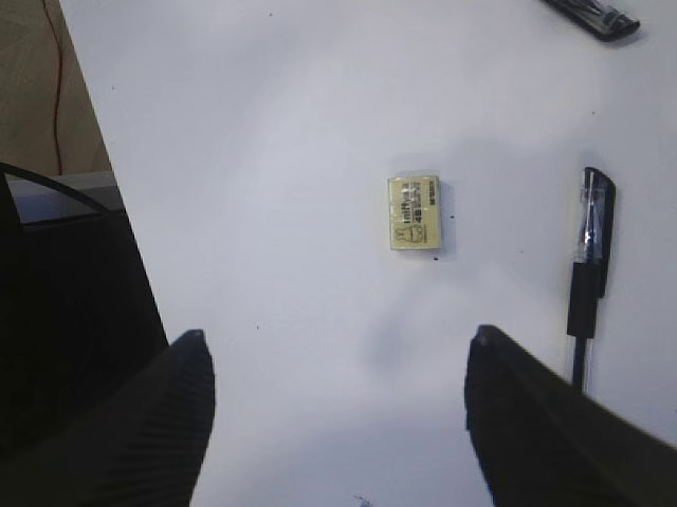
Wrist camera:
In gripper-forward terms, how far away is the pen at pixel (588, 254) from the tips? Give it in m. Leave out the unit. 0.085
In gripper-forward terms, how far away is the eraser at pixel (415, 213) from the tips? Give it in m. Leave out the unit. 0.107
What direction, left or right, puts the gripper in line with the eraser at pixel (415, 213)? right
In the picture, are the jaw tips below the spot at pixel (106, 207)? yes
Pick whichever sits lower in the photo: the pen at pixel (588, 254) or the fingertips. the fingertips
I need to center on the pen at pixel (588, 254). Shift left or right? right
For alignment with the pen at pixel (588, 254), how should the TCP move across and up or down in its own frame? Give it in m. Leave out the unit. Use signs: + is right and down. 0.103, 0.021
